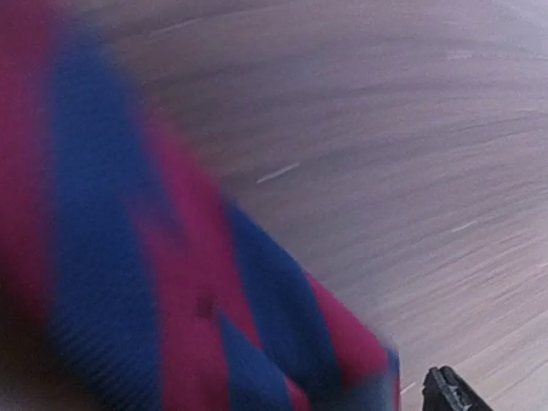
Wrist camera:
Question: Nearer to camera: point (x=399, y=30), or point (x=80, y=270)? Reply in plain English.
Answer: Point (x=80, y=270) is closest.

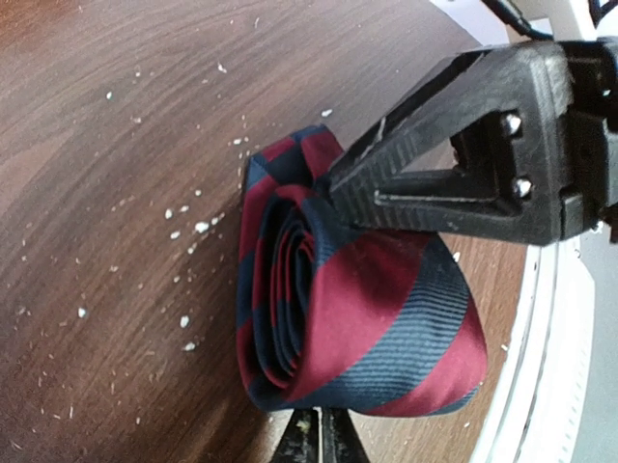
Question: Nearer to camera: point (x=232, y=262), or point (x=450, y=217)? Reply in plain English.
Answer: Point (x=450, y=217) is closest.

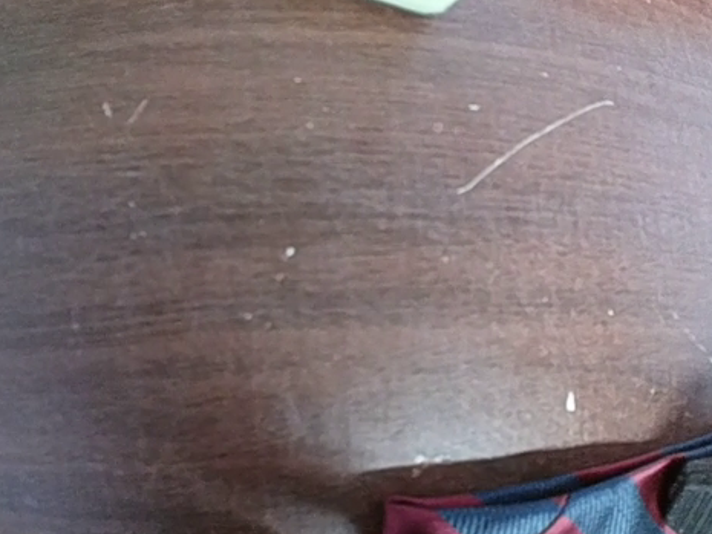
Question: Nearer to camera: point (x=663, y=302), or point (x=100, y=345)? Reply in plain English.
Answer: Point (x=100, y=345) is closest.

